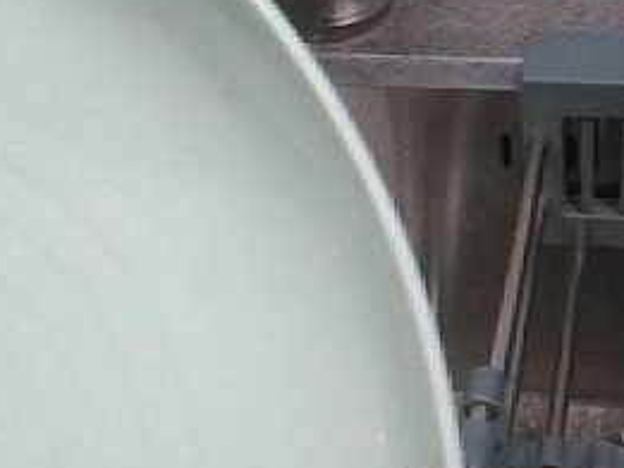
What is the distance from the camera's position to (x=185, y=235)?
0.477 ft

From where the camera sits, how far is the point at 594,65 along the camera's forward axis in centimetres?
45.3

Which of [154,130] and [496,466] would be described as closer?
[154,130]

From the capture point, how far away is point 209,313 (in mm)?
144

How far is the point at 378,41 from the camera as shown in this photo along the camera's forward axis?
49.4cm

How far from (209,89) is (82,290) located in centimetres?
2.9

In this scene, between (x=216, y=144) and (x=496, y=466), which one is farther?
(x=496, y=466)

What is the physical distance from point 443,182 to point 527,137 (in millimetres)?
52

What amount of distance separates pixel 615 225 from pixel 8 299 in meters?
0.359

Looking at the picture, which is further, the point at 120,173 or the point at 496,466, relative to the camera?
the point at 496,466

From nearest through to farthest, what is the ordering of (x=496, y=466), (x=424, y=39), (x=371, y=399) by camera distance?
1. (x=371, y=399)
2. (x=496, y=466)
3. (x=424, y=39)

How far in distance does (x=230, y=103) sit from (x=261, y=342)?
28 mm

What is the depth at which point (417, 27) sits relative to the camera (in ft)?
1.638

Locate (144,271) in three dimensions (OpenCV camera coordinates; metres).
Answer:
(-0.020, 0.005, 0.147)

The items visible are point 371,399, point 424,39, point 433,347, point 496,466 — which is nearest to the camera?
point 433,347

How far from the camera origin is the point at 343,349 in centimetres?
13.8

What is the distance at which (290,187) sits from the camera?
5.51 inches

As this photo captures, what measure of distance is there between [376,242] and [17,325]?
5.0 cm

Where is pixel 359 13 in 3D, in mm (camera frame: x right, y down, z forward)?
(20, -91, 494)

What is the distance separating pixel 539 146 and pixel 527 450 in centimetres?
13.0

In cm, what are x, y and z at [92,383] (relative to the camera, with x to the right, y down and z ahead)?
(-2.6, 1.8, 14.8)

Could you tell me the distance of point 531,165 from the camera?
456mm

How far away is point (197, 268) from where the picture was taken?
0.145 meters
